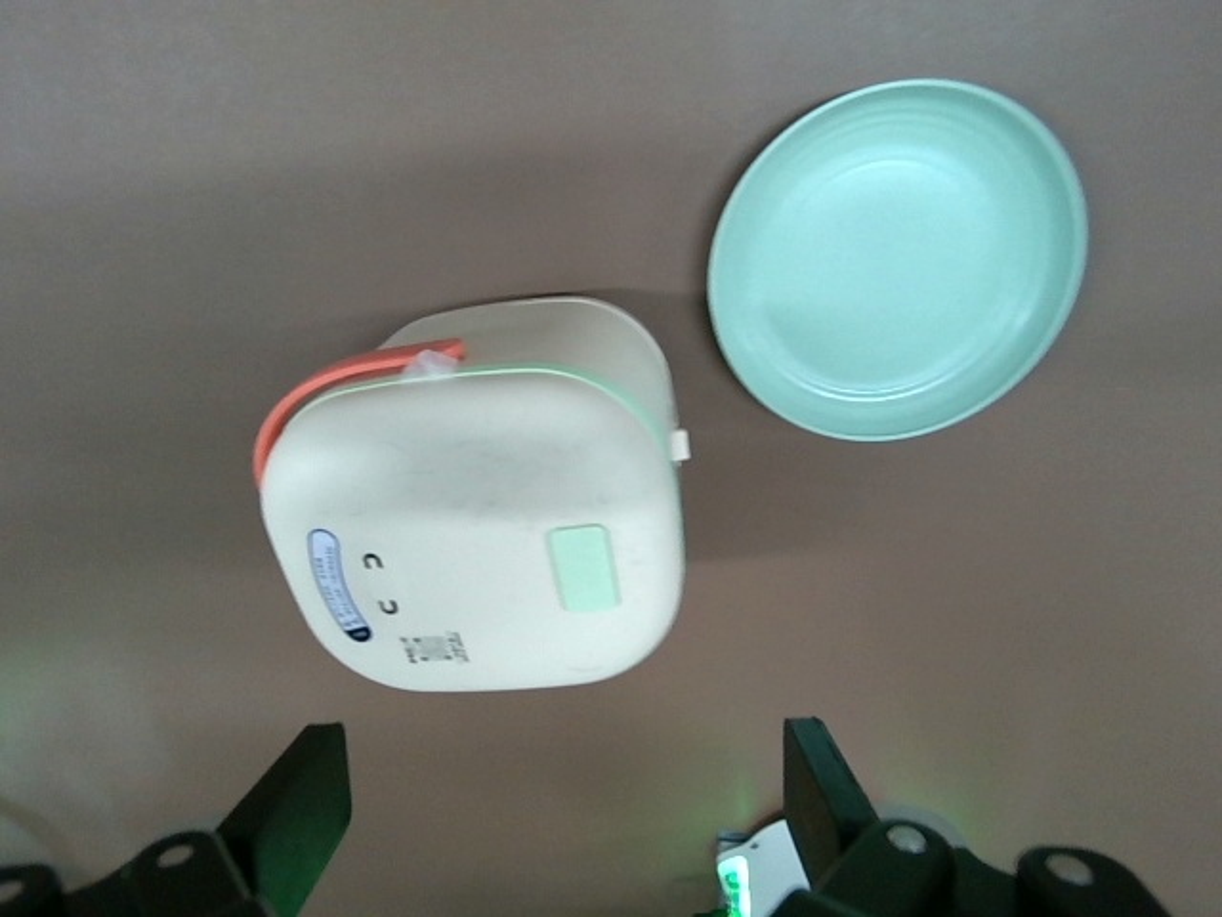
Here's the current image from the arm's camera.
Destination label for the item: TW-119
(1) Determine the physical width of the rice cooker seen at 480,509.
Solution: 7.3 in
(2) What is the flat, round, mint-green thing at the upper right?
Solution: It is a mint-green plate.
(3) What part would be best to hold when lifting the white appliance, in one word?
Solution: Handle
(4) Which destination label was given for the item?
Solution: The item's destination label is TW-119.
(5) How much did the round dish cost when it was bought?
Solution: Can't tell from the photo.
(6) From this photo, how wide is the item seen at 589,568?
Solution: 1.0 in
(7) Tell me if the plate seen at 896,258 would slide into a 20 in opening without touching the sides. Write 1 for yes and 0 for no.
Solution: 1
